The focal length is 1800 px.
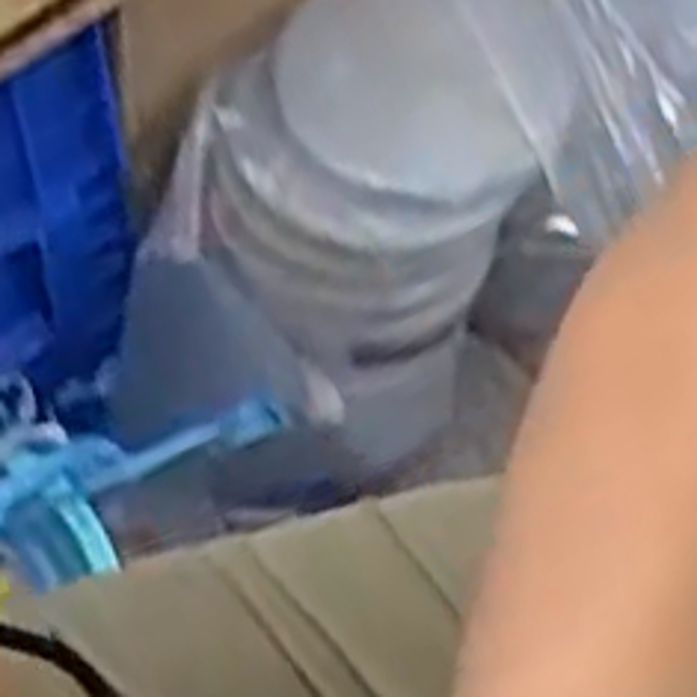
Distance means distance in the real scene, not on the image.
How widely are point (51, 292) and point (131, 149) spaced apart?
10.8 cm

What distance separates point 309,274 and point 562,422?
2.427ft

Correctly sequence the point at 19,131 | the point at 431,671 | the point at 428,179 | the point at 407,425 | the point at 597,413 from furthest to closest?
the point at 407,425 → the point at 428,179 → the point at 19,131 → the point at 431,671 → the point at 597,413

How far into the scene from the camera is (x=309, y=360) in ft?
3.699

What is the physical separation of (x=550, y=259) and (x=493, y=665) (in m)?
1.005

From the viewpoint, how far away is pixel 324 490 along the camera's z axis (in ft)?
4.069

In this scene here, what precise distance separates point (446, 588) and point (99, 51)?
460 millimetres

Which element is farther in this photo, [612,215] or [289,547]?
[612,215]

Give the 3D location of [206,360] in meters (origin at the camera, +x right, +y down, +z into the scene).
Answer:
(-0.088, 0.007, 1.124)

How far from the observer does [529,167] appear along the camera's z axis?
1114 mm

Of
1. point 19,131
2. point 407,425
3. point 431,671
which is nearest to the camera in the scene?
point 431,671

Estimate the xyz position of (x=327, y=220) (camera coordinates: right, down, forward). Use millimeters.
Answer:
(-12, -77, 1090)

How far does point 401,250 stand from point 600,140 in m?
0.142

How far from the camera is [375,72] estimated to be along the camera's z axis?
1.133 metres

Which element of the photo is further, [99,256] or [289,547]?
[99,256]

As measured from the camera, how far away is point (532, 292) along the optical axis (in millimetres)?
1328

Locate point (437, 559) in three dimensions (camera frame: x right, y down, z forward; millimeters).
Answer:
(32, 74, 640)

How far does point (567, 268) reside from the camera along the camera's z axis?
4.397 feet

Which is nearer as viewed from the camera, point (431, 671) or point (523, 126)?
point (431, 671)

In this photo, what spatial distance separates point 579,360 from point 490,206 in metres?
0.755

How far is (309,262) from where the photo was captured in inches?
42.67

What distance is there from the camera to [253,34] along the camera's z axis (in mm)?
1123

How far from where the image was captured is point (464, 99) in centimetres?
111.6
